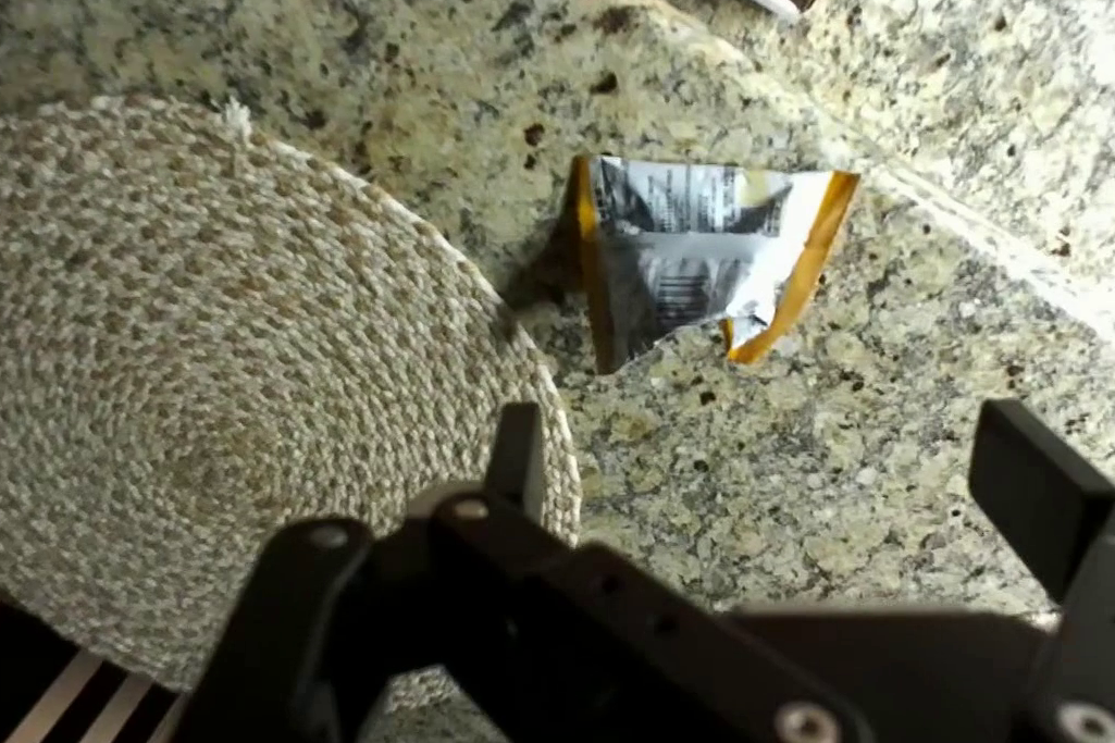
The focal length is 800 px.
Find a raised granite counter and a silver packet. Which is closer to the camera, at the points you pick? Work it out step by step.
Raised granite counter: pixel (818, 472), depth ≈ 38.4 cm
Silver packet: pixel (677, 250), depth ≈ 30.8 cm
Depths: 30.8 < 38.4
Answer: silver packet
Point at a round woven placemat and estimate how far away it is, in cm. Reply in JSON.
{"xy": [186, 344], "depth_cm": 38.4}
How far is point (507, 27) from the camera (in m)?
0.307
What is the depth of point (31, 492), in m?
0.440
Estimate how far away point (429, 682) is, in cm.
48.0
